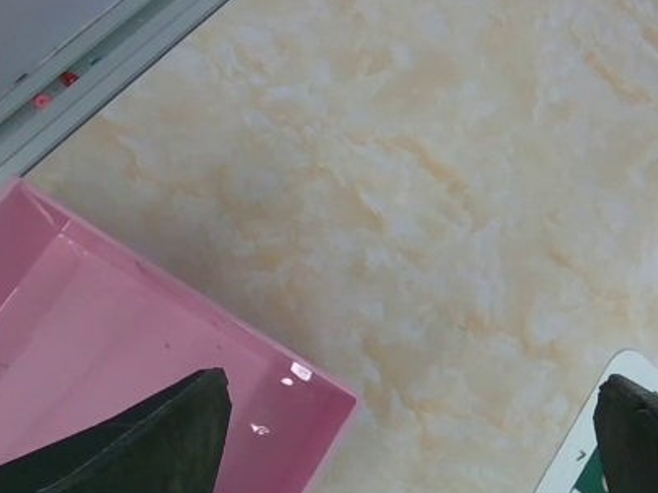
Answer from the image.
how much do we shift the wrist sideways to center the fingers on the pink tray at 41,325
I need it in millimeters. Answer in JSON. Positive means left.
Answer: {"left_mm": 177}
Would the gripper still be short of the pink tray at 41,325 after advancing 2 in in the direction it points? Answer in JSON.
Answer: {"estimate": true}
